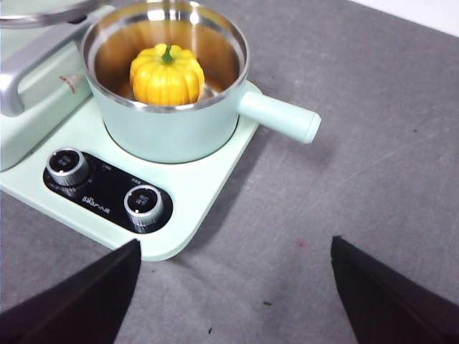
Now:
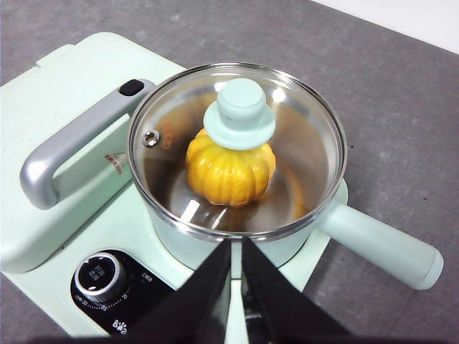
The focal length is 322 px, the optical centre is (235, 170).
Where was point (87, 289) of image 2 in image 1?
[58, 171]
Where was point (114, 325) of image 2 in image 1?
[83, 199]
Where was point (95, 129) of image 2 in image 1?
[49, 49]
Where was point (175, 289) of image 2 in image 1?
[132, 174]
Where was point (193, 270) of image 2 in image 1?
[144, 160]
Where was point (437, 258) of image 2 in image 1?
[315, 117]
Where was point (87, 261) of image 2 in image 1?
[55, 154]
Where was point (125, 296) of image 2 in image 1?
[90, 180]
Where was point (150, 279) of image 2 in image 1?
[109, 168]
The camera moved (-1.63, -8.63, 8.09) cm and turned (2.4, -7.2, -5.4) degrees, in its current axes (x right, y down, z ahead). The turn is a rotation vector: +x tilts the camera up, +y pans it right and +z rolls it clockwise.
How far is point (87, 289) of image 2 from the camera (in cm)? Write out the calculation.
Same point in image 1: (58, 171)
Lens distortion: small
Corrected for the turn = (58, 171) rotated by (-2.4, 7.2, 5.4) degrees = (108, 170)
Disparity in y = 170 − 289 = -119 px
Pixels from centre = 170 − 170 = 0 px
Depth = (focal length × move down − pixels from centre × move ahead) ÷ disparity = (322 × (-8.63) − 0 × 8.09) ÷ (-119) = (-2778.86 − 0) ÷ (-119) = -2778.86 ÷ (-119) = 23.4 cm
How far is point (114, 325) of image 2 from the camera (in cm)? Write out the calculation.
Same point in image 1: (83, 199)
Lens distortion: small
Corrected for the turn = (83, 199) rotated by (-2.4, 7.2, 5.4) degrees = (127, 199)
Disparity in y = 199 − 325 = -126 px
Pixels from centre = 199 − 170 = 29 px
Depth = (focal length × move down − pixels from centre × move ahead) ÷ disparity = (322 × (-8.63) − 29 × 8.09) ÷ (-126) = (-2778.86 − 234.61) ÷ (-126) = -3013.47 ÷ (-126) = 23.9 cm
